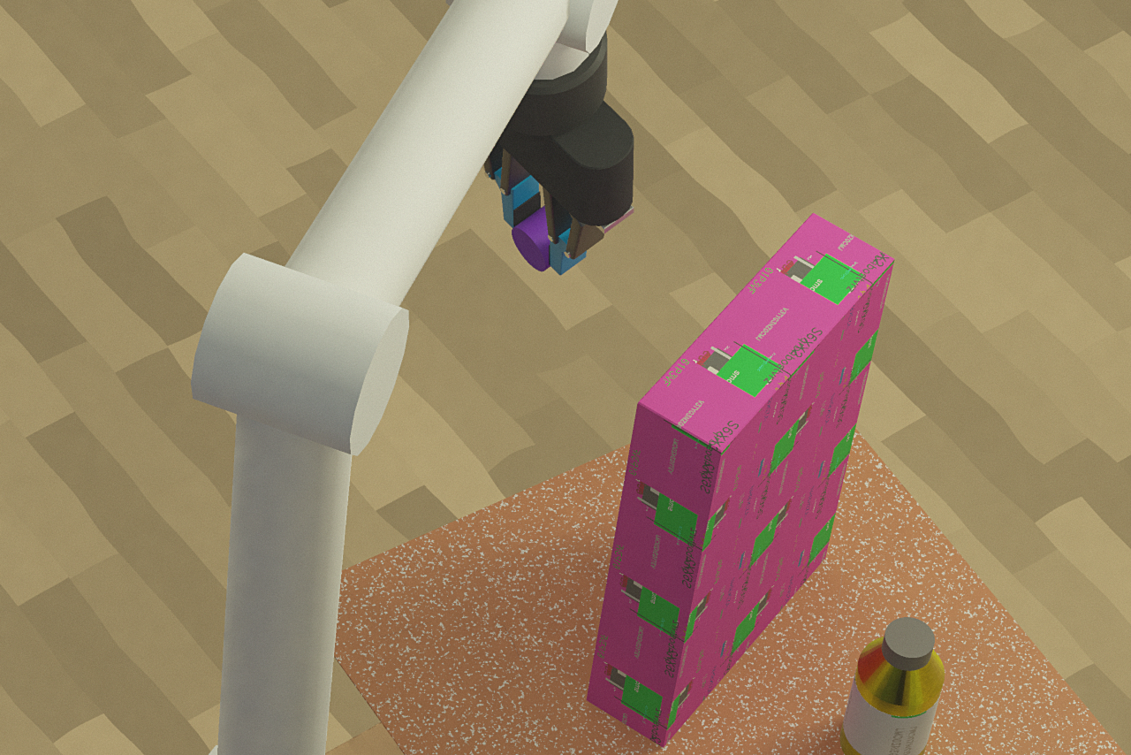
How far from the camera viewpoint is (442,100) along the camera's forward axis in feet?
7.52

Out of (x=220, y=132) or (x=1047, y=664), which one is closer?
(x=1047, y=664)

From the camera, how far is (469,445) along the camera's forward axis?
3690mm

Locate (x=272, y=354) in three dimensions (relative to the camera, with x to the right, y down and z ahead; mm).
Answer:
(-138, -11, 2121)

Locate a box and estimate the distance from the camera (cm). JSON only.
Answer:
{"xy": [736, 477], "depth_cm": 255.8}

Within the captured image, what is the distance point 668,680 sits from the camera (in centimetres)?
267.6

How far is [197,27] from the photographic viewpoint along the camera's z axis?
3962 mm

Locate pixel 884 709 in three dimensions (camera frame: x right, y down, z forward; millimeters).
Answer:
(190, 198, 2676)

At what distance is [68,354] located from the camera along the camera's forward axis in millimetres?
3710

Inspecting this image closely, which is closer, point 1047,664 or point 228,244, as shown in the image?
point 1047,664

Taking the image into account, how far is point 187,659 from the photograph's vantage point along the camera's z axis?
3.52 meters

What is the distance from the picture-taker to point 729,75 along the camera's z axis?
398.8cm

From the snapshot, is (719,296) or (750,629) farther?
(719,296)

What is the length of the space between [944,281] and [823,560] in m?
1.06

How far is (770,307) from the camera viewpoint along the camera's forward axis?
257.7cm

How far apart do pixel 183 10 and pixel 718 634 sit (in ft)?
4.68

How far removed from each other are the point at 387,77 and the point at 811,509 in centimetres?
129.2

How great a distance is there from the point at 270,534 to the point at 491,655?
551 mm
